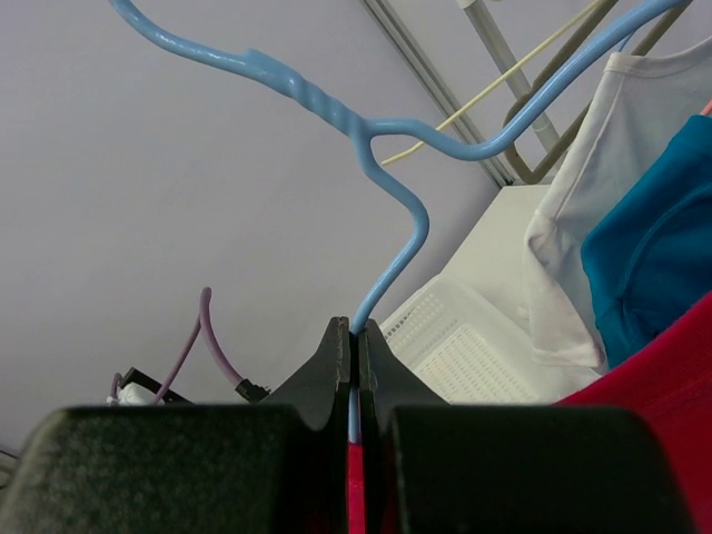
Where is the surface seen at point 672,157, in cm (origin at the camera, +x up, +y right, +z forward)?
(7.7, 20.9, 28.9)

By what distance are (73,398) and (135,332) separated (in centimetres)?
14.3

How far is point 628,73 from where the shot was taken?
319mm

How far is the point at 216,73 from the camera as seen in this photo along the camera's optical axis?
2.457 feet

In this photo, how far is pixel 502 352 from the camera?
70.1 centimetres

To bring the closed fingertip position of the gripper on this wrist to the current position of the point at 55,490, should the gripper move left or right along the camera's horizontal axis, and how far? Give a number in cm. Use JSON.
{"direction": "left", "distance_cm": 1.9}

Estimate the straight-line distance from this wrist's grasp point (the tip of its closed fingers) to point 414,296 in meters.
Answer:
0.663

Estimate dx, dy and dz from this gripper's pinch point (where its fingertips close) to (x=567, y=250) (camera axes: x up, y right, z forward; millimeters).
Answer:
(37, 176, 214)

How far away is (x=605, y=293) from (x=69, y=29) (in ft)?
2.618

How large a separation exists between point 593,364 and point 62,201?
753 millimetres

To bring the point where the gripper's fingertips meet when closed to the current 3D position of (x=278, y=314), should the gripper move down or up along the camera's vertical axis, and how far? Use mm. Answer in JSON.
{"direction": "down", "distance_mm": 64}

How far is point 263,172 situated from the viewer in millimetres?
809

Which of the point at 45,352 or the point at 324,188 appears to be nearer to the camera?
the point at 45,352

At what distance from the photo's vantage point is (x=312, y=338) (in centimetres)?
89.8

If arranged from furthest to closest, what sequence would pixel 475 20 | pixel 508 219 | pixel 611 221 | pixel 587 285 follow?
1. pixel 508 219
2. pixel 475 20
3. pixel 587 285
4. pixel 611 221

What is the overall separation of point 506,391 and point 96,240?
2.277 ft

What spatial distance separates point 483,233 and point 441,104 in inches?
11.77

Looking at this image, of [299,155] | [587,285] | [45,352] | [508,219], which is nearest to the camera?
[587,285]

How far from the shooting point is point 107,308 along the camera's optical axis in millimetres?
722

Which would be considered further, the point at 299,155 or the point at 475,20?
the point at 299,155

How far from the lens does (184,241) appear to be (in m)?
0.762

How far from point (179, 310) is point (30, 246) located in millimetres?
242

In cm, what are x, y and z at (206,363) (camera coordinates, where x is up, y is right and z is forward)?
(-17.0, -28.6, 80.7)

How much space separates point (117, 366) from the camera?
740mm

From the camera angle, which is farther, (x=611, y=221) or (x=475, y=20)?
(x=475, y=20)

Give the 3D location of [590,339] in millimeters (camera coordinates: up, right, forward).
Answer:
(-55, 185, 349)

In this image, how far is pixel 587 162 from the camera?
1.106 ft
